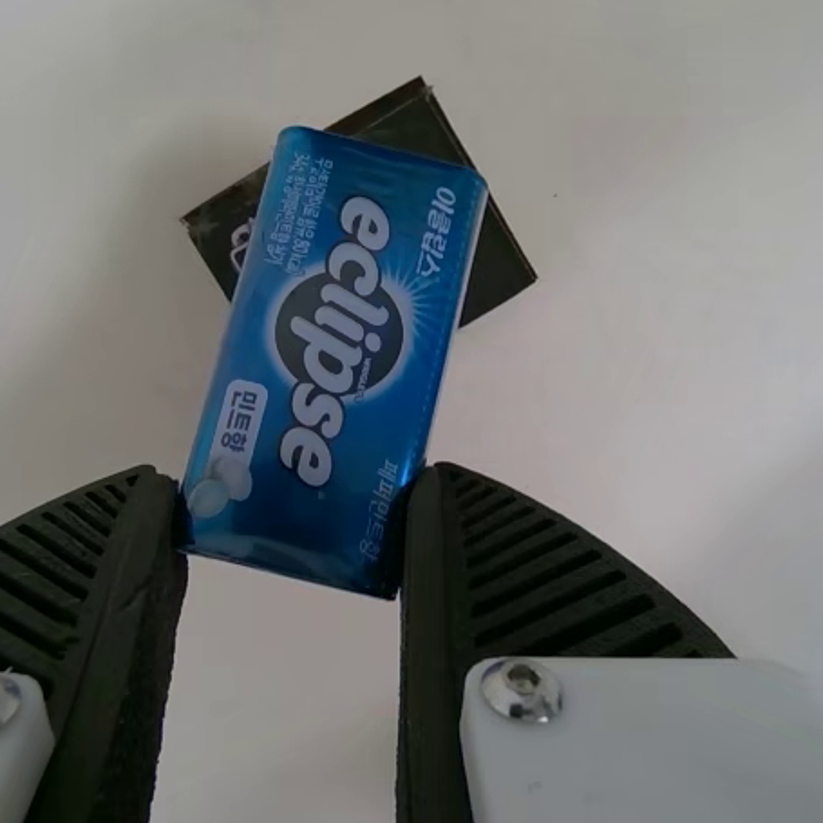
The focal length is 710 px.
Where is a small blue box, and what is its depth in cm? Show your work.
Pixel: (350, 293)
Edge pixels: (281, 572), (379, 149)
Size in the image = √((379 − 281)² + (572 − 149)²) = 434 px
Physical size ≈ 7.3 cm
Depth = focal length × physical size ÷ size in the image = 710 × 7.3 ÷ 434 = 11.9 cm
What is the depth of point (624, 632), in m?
0.082
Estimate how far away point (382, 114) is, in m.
0.172
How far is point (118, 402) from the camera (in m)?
0.177
